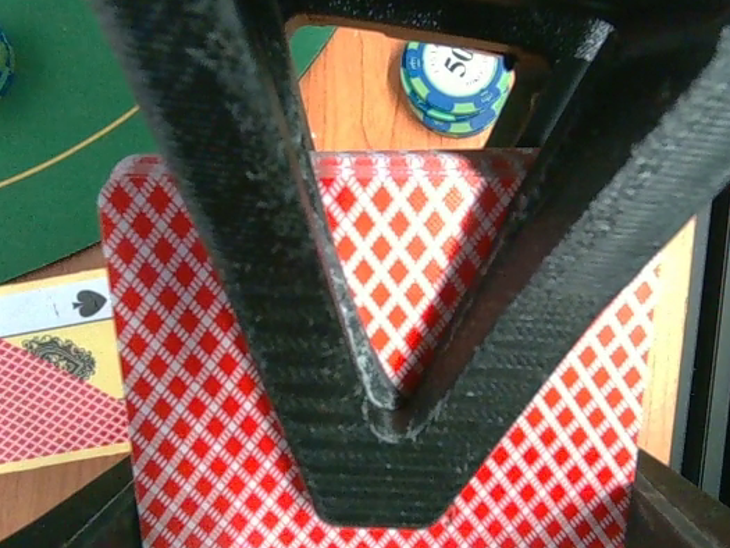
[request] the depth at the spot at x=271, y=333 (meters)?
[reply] approximately 0.053 m
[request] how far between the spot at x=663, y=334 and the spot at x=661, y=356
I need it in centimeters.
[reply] approximately 0.9 cm
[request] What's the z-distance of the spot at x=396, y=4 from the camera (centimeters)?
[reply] approximately 6.6 cm
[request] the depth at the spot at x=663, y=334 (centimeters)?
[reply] approximately 20.8 cm
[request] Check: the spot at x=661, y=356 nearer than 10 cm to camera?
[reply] no
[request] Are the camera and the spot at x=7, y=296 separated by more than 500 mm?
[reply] no
